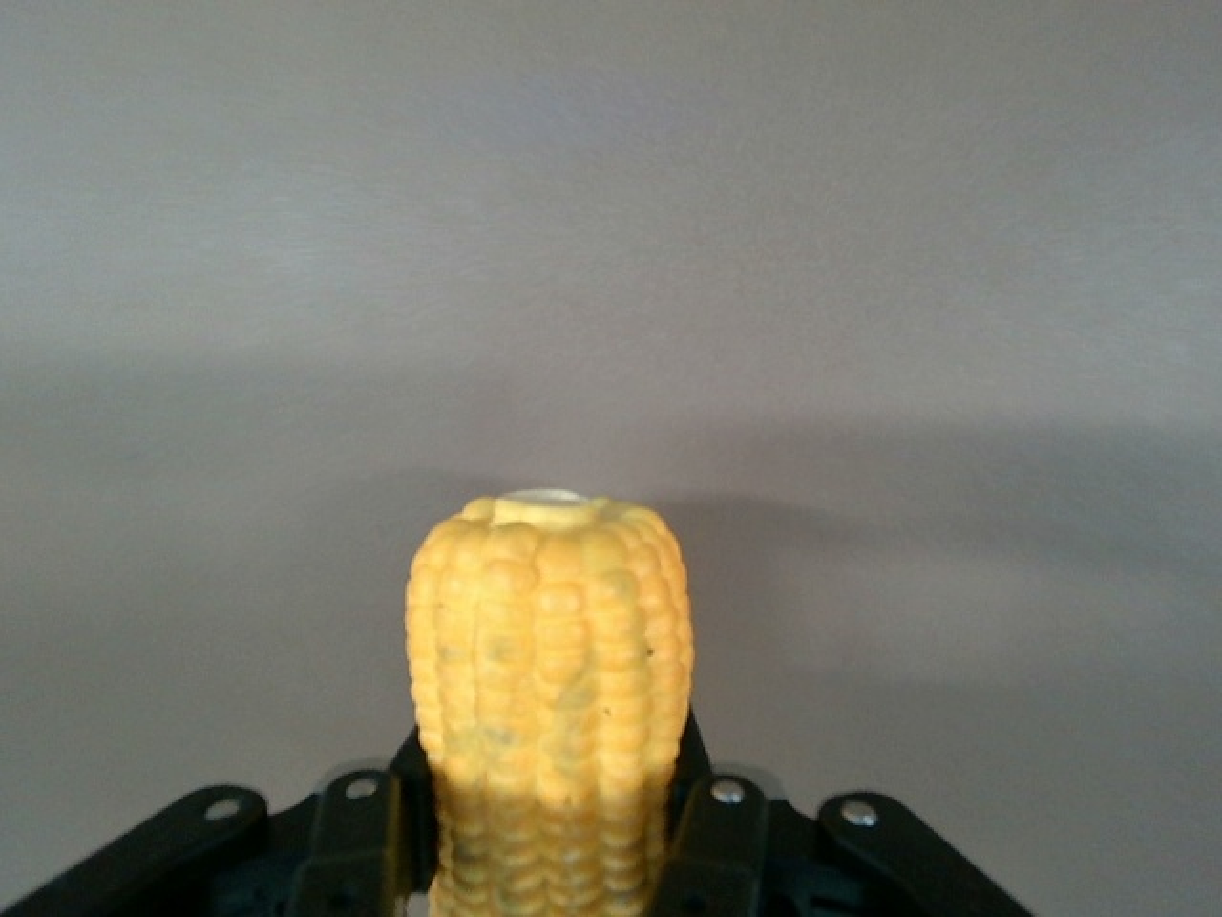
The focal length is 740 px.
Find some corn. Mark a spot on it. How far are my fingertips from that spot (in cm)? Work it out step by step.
Where the fingertips would meet: pixel (567, 730), depth ≈ 16.4 cm
Corn: pixel (548, 616), depth ≈ 11.9 cm
Ahead = object depth - fingertip depth = 11.9 - 16.4 = -4.5 cm
Right of the fingertips ≈ 0.0 cm
Down from the fingertips ≈ -3.5 cm
Distance = √(ahead² + right² + down²) = √((-4.5)² + 0.0² + (-3.5)²) = 5.7 cm
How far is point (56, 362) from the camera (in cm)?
19.6
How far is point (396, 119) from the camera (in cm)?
17.7
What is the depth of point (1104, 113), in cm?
16.0
